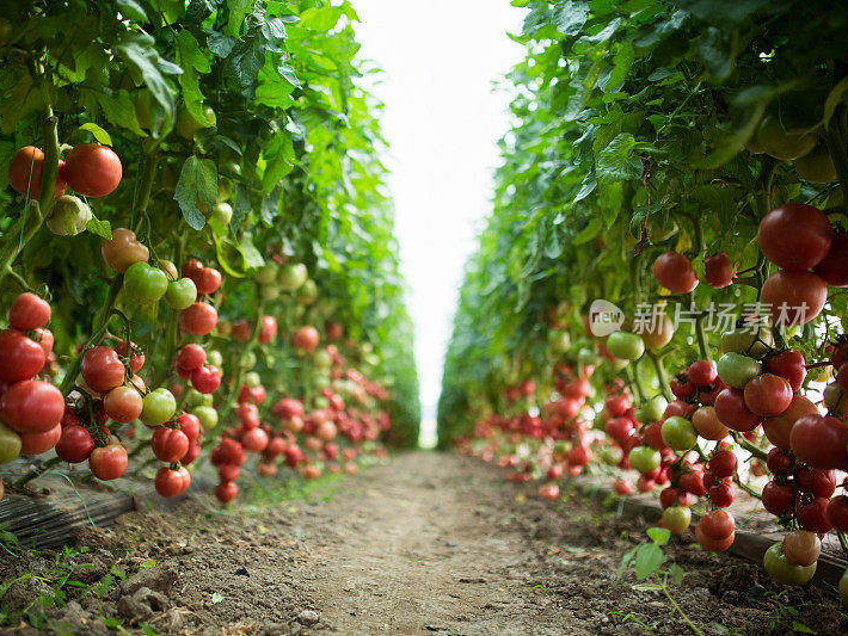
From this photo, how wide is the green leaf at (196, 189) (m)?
It's about 0.051m across.
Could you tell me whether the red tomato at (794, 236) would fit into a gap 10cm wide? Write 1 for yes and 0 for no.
1
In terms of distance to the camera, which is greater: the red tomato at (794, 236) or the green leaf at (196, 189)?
It would be the green leaf.
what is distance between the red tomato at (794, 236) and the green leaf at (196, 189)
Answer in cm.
The distance is about 64.3cm.
